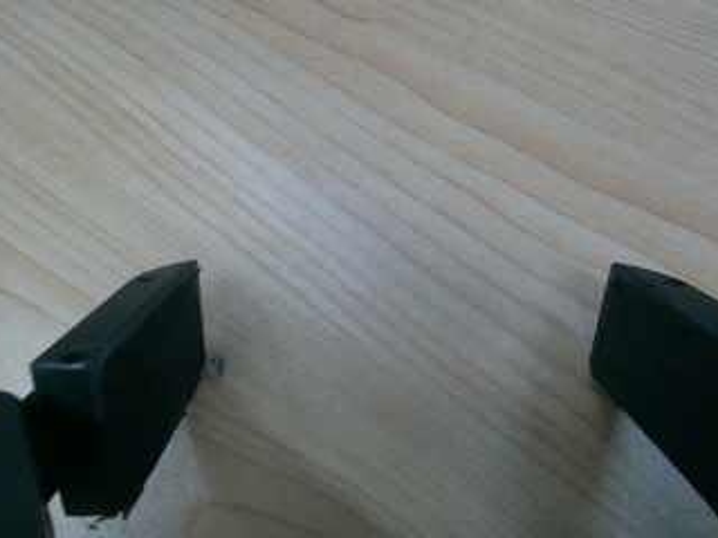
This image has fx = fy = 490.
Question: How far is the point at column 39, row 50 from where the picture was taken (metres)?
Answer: Roughly 0.146 metres.

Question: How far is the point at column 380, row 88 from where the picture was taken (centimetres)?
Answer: Roughly 13.9 centimetres.

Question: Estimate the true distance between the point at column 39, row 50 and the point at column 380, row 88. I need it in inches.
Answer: Roughly 4.1 inches.

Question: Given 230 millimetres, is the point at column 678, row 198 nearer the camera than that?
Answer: Yes.

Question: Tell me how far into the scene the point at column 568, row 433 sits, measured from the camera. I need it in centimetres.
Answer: Roughly 9.6 centimetres.

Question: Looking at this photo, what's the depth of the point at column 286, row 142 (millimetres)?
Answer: Roughly 129 millimetres.

